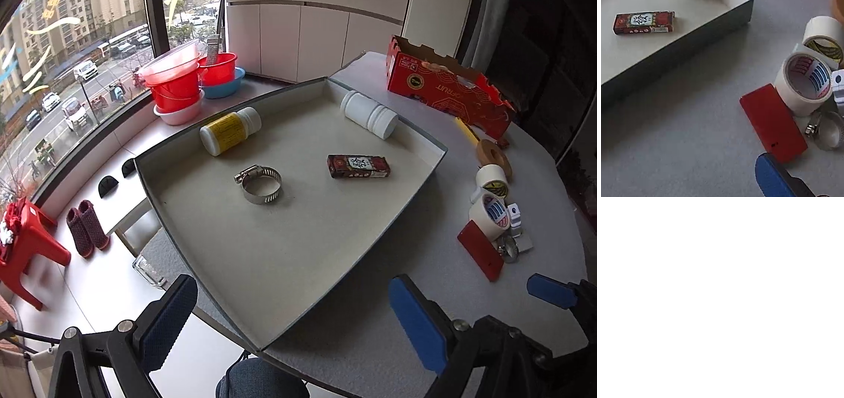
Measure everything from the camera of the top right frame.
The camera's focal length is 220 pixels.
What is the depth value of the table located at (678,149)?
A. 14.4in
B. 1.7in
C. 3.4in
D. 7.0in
D
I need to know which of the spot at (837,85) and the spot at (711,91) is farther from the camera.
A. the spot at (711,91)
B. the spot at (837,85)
A
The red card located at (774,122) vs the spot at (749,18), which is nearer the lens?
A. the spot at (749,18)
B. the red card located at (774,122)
B
